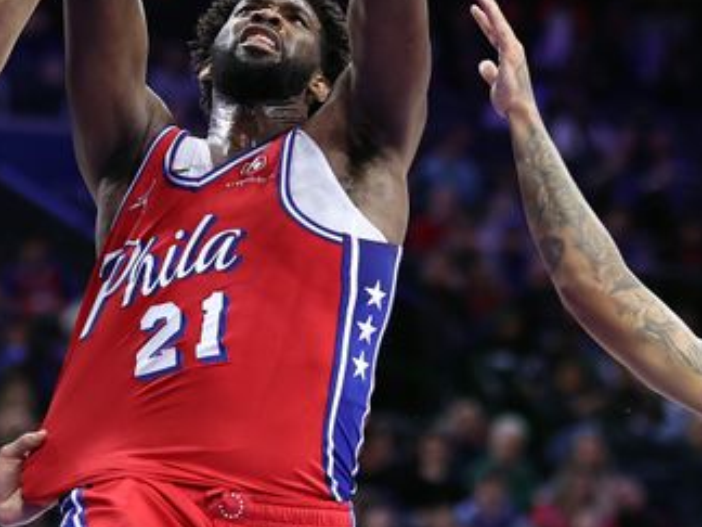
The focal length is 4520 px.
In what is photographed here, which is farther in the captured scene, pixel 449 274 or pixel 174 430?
pixel 449 274

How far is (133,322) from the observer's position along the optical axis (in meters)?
8.11

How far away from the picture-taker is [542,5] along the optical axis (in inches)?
1598

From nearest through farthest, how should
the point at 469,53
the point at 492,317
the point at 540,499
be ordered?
the point at 540,499 → the point at 492,317 → the point at 469,53

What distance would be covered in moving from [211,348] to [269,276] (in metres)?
0.20

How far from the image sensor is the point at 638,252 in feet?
98.6

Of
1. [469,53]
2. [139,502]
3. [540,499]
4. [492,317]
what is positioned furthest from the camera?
[469,53]

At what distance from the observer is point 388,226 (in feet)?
27.2

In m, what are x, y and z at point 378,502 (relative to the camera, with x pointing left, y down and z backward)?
(-0.13, 1.14, -21.63)

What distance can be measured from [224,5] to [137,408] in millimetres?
1595

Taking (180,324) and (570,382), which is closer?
(180,324)

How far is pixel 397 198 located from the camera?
328 inches

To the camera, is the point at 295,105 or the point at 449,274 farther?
the point at 449,274

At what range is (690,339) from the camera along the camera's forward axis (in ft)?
26.7

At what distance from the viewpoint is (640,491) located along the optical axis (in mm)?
23747

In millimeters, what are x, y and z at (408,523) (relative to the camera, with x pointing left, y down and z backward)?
(-270, 1221, -21290)

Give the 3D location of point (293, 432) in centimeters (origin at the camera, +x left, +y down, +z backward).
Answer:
(10, 29, -789)

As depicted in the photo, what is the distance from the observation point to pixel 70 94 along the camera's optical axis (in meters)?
8.72

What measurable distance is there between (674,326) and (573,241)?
25cm

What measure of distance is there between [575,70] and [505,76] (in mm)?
29647

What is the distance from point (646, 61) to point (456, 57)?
3.06 metres

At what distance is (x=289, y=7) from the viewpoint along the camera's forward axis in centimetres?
878

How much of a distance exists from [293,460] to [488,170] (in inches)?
942
